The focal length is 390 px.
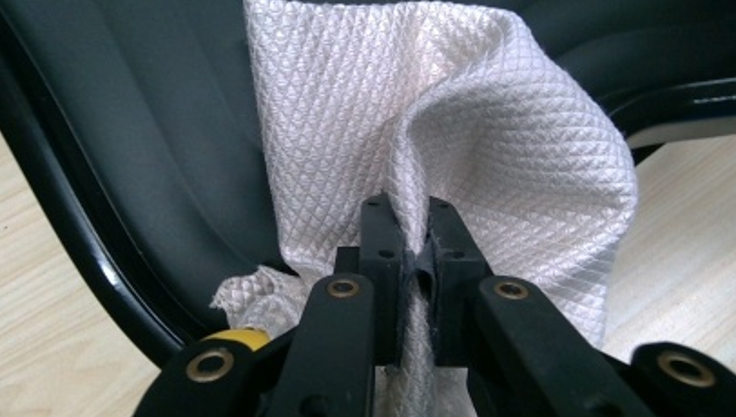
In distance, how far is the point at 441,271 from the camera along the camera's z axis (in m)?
0.080

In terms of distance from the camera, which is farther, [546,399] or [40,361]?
[40,361]

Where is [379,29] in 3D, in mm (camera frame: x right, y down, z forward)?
(4, -57, 125)

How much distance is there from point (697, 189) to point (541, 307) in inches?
9.00

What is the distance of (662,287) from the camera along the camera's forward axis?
8.25 inches

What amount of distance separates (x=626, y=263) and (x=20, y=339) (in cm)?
34.1

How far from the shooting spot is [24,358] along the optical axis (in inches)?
8.57

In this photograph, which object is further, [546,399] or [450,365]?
[450,365]

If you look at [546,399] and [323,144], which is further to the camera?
[323,144]

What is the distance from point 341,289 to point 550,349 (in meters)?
0.037

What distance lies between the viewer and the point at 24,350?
0.219 meters

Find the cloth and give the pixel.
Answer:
(441, 145)

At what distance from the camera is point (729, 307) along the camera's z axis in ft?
0.671

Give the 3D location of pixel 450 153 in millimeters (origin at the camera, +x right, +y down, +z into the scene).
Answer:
(25, -17, 121)

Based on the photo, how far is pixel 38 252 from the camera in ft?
0.776

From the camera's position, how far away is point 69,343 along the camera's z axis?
8.60 inches

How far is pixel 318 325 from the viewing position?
0.209ft

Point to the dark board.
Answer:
(151, 127)

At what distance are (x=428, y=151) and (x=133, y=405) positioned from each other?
0.682 feet
